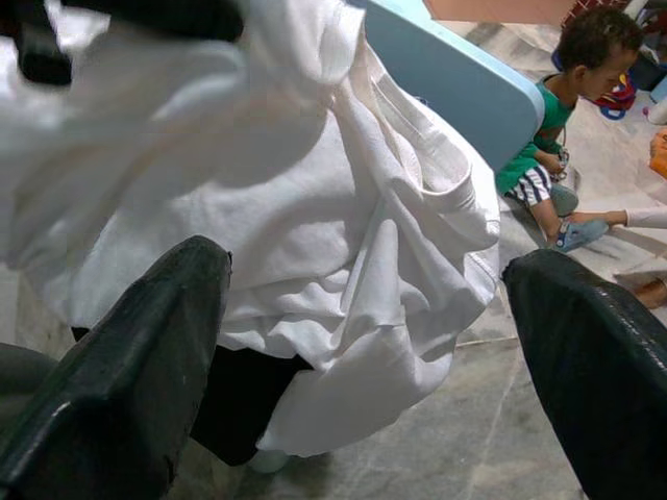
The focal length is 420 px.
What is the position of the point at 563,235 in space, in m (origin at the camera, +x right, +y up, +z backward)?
(0.585, 0.025, -1.050)

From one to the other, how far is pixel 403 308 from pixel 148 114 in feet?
0.539

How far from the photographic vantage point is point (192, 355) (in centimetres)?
7.6

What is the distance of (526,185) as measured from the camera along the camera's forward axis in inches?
41.89

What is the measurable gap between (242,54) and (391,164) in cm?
9.2

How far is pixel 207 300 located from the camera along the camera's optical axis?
0.271ft

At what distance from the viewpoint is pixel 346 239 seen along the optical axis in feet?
0.741

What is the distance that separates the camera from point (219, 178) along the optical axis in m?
0.207

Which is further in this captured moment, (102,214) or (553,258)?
(102,214)

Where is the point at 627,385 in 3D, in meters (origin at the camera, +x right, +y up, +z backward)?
(0.045, -0.021, -0.062)

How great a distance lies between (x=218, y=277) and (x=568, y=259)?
73mm

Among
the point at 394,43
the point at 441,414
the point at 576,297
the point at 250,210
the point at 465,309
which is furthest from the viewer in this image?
the point at 441,414

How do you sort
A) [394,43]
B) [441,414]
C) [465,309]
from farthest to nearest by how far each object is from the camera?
[441,414] > [394,43] > [465,309]

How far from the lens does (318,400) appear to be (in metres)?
0.255

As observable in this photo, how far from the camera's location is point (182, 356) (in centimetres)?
7.2

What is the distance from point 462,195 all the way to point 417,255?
42 mm

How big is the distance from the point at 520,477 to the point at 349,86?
0.847 meters

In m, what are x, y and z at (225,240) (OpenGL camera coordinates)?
(-0.052, 0.003, -0.204)

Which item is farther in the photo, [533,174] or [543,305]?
[533,174]

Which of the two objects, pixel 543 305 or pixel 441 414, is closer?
pixel 543 305

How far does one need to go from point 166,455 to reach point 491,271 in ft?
0.822

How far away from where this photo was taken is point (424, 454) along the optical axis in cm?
77.9

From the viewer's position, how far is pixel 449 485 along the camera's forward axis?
2.493ft
